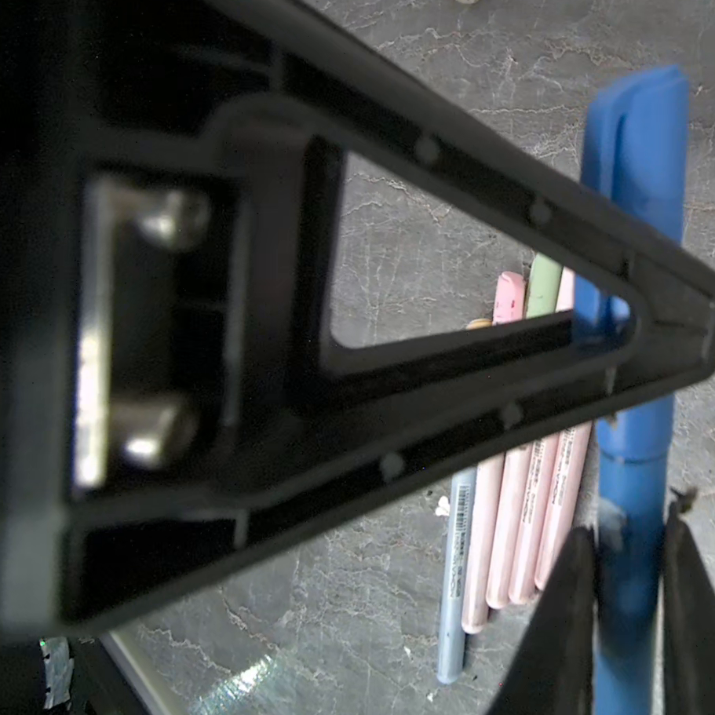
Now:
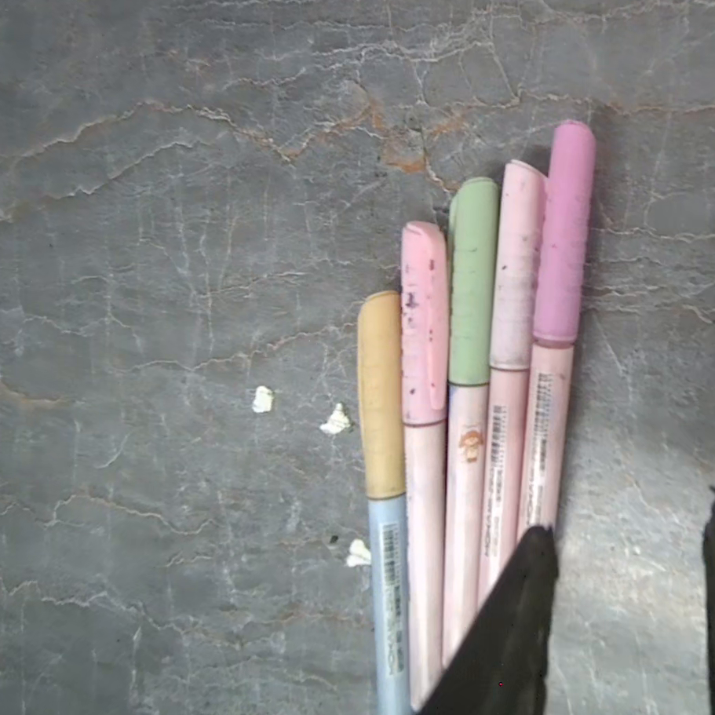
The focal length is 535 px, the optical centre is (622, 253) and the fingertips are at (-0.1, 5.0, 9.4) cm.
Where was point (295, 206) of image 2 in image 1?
[436, 252]
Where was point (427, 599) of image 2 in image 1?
[481, 546]
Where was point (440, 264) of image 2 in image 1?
[518, 304]
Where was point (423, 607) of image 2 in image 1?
[478, 552]
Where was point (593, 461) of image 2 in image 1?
[606, 466]
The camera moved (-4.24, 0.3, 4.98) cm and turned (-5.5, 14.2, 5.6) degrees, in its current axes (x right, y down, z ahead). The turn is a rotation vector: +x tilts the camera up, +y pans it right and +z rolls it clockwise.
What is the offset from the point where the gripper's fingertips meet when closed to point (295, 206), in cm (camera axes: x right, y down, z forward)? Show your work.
Same point in image 1: (436, 252)
Lens distortion: small
Without the rotation = (436, 252) rotated by (5.5, -14.2, -5.6) degrees = (267, 225)
Shift in x = 267 - 295 = -28 px
Pixels from centre = 267 - 622 = -355 px
Depth = (focal length * move right - pixels from centre * move ahead) / shift = (535 * (-4.24) - (-355) * 4.98) / (-28) = (-2268.4 - (-1767.9)) / (-28) = -500.5 / (-28) = 17.9 cm
Right of the camera = (x - centre x) * depth / focal length = (295 - 622) * 17.9 / 535 = -10.9 cm
Down from the camera = (y - centre y) * depth / focal length = (206 - 253) * 17.9 / 535 = -1.6 cm
From the fingertips = (right, down, depth) - fingertips = (-10.9, -1.6, 17.9) - (-0.1, 5.0, 9.4) = (-10.8, -6.6, 8.5) cm
Between the fingers? no
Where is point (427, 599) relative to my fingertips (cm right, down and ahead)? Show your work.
Same point in image 1: (481, 546)
Lens distortion: small
Without the rotation = (481, 546) rotated by (5.5, -14.2, -5.6) degrees = (367, 525)
Shift in y = 525 - 599 = -74 px
Pixels from centre = 525 - 253 = 272 px
Depth = (focal length * move down - pixels from centre * move ahead) / shift = (535 * 0.3 - 272 * 4.98) / (-74) = (160.5 - 1354.56) / (-74) = -1194.06 / (-74) = 16.1 cm
Right of the camera ≈ -5.9 cm
Down from the camera ≈ 9.8 cm
From the fingertips = (right, down, depth) - fingertips = (-5.9, 9.8, 16.1) - (-0.1, 5.0, 9.4) = (-5.8, 4.8, 6.7) cm
Between the fingers? no
